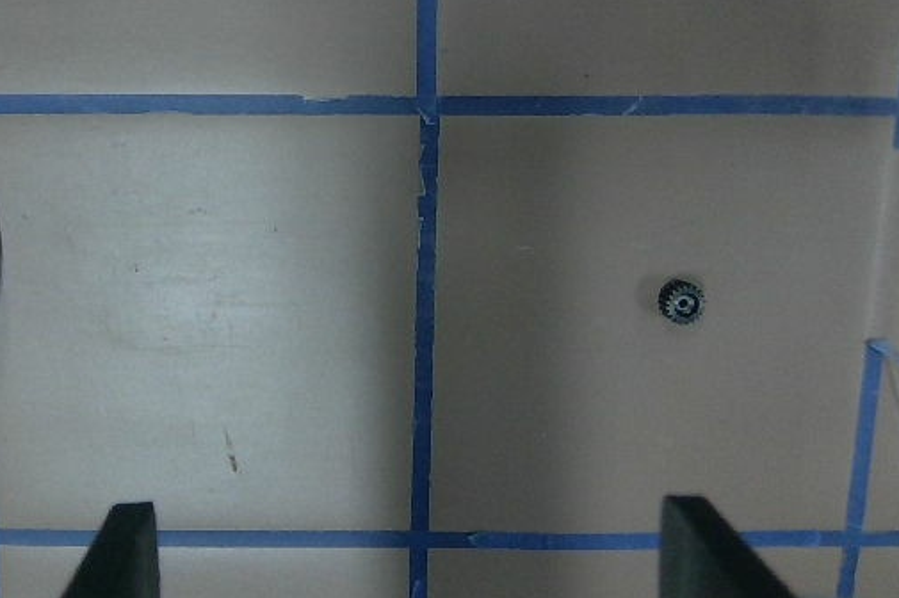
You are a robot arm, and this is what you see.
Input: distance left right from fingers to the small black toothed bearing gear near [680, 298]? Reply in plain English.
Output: The TCP must translate sideways to align with the small black toothed bearing gear near [680, 298], by 6.4 in to the right.
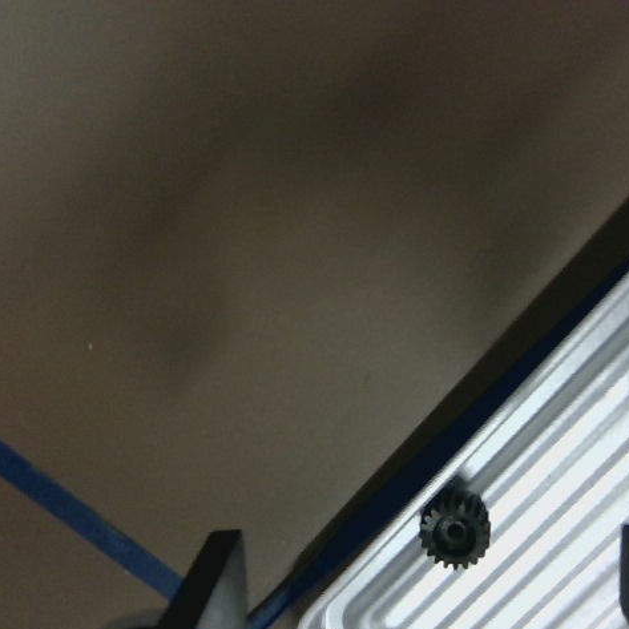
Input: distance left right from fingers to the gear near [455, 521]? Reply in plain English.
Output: The TCP must translate sideways to align with the gear near [455, 521], by 0.4 in to the right.
